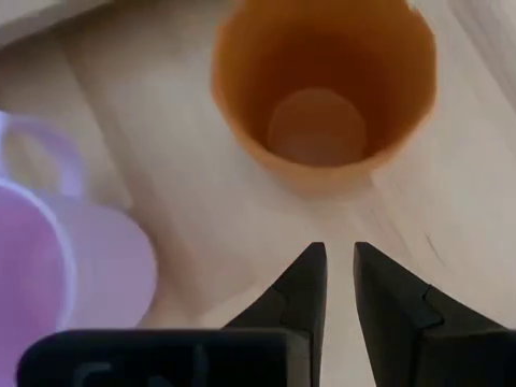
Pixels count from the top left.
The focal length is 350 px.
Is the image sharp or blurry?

Somewhat blurry

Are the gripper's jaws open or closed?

Slightly open

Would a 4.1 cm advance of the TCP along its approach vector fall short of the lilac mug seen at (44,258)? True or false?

True.

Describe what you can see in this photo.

An orange cup-like container with a wavy rim and a lilac mug with a handle are on a pale wooden surface. The mug is partly cut off by the left edge of the picture. The dark jaws of a gripper show at the bottom.

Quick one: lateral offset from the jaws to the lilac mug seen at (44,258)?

16.7 cm left.

